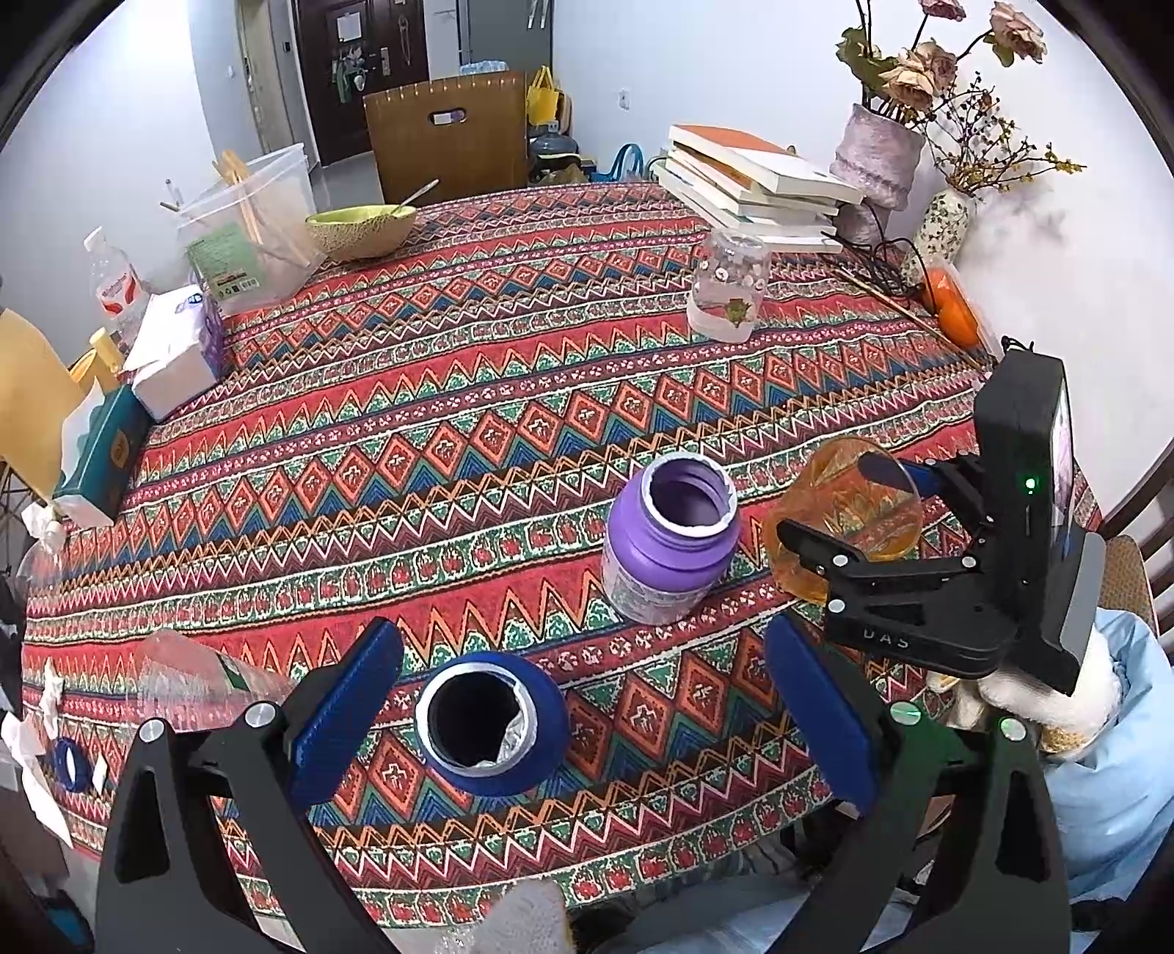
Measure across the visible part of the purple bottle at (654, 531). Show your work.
True size: about 5.7 cm
Opposite edges: (611, 510), (726, 567)
Size in the image = sqrt((726 - 611)^2 + (567 - 510)^2) = 128 px
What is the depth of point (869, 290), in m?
0.460
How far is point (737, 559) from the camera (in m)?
0.275
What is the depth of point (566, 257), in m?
0.459
